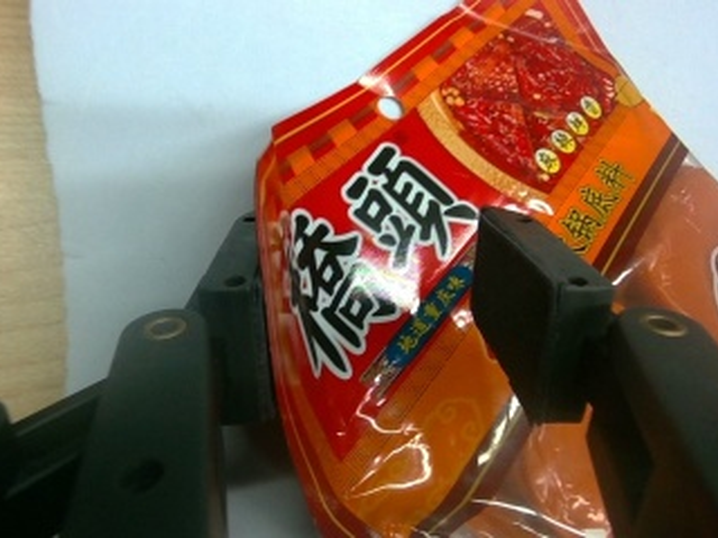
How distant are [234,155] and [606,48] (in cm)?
14.9

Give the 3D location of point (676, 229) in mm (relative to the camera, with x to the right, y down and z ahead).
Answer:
(95, -12, 146)

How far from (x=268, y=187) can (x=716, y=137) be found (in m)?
0.20

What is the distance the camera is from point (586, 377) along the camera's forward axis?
81 mm

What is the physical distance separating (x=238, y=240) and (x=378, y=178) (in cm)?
4.6

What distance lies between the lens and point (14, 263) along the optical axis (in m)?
0.10

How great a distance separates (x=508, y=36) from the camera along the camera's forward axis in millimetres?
164

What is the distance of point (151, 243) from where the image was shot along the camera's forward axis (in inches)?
4.13

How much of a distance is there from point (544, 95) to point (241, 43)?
97mm

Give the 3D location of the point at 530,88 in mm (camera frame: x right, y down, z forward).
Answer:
(56, -59, 159)

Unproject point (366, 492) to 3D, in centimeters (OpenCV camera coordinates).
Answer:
(0.2, 4.3, 9.4)

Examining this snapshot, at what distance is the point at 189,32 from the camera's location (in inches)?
4.90

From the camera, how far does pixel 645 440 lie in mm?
63

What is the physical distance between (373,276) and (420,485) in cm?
4.6

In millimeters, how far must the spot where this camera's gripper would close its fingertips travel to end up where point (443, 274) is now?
23

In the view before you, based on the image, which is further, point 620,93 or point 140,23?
point 620,93

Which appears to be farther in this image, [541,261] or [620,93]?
[620,93]

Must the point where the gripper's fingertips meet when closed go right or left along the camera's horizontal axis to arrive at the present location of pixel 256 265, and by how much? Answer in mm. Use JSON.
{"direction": "left", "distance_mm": 21}

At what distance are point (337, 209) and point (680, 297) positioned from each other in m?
0.10

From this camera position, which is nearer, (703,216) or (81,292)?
(81,292)

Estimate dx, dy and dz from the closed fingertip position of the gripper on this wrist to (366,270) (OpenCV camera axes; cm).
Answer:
(-0.1, 0.5, 0.7)

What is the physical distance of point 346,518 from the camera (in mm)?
92

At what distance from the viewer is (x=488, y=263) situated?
99 mm

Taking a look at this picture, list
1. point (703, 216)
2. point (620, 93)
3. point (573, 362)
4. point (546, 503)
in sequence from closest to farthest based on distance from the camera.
point (573, 362)
point (546, 503)
point (703, 216)
point (620, 93)

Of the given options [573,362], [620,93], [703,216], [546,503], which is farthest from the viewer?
[620,93]

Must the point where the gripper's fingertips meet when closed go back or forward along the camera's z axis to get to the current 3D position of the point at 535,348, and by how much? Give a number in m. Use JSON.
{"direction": "back", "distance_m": 0.024}

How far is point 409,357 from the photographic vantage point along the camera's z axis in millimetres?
109
